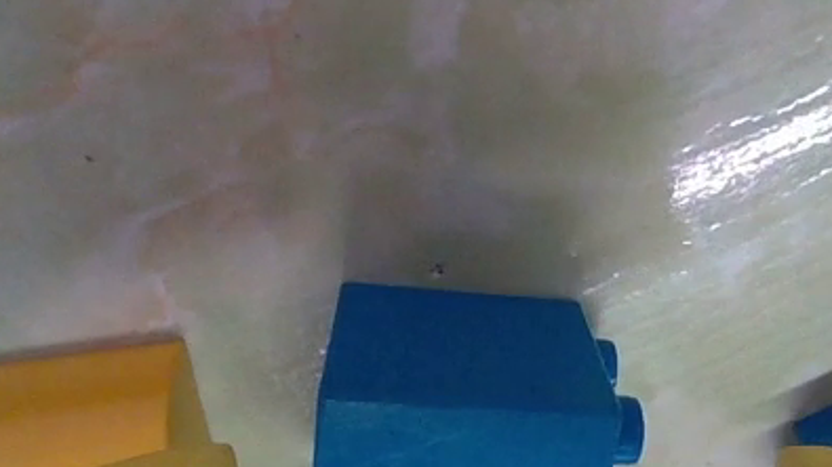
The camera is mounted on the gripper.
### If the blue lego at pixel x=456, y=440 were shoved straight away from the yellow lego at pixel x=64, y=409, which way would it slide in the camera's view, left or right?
Right.

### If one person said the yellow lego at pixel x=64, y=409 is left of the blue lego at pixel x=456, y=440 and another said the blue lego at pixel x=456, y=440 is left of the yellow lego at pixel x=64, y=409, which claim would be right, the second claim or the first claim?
The first claim.

